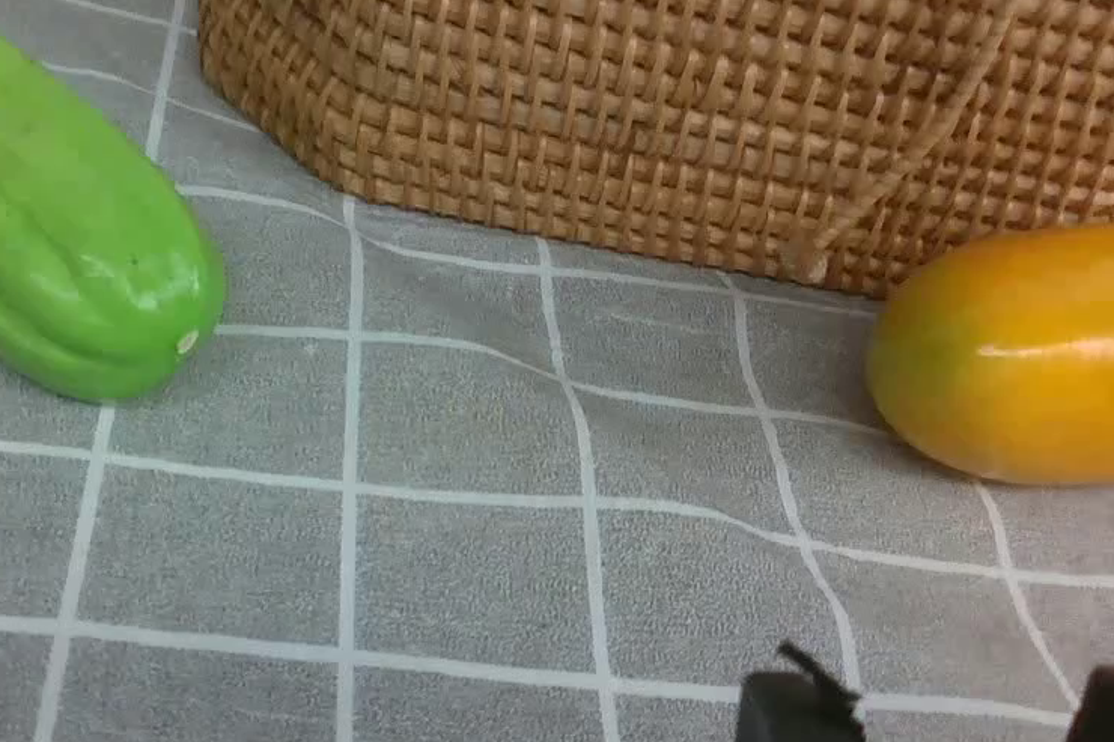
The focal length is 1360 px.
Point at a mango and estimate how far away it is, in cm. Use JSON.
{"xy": [1096, 351], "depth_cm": 27.6}
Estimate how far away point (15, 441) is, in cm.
25.8
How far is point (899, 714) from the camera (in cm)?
26.6
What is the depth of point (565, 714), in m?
0.246
